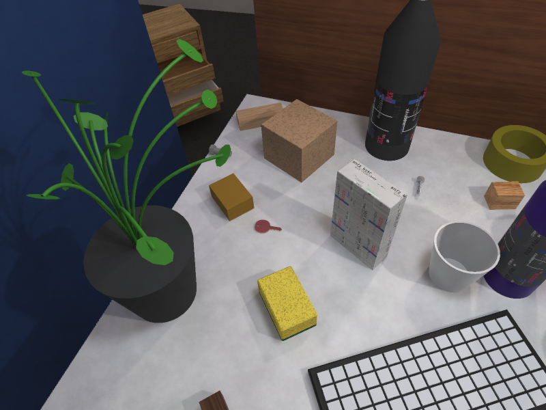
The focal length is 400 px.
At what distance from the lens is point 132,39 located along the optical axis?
88.3 cm

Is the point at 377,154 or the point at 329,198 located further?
the point at 377,154

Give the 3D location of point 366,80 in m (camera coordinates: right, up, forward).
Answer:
(0.216, 0.289, 0.927)

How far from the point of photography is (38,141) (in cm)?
71.6

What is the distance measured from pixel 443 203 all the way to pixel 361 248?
0.200 meters

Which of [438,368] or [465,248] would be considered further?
[465,248]

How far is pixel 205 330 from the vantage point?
592 mm

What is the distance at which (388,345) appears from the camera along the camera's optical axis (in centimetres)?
55.2

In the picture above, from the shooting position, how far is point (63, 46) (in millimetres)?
716

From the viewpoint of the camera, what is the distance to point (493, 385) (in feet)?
1.683

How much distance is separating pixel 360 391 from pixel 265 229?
0.970 feet

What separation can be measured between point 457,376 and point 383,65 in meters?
0.474

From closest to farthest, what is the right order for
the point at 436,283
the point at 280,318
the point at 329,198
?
the point at 280,318, the point at 436,283, the point at 329,198

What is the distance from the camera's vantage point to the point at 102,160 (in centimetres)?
38.0

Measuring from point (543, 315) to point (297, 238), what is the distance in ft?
1.247

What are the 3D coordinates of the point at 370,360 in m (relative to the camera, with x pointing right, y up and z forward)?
(0.132, -0.209, 0.540)

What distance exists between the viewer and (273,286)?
1.923ft
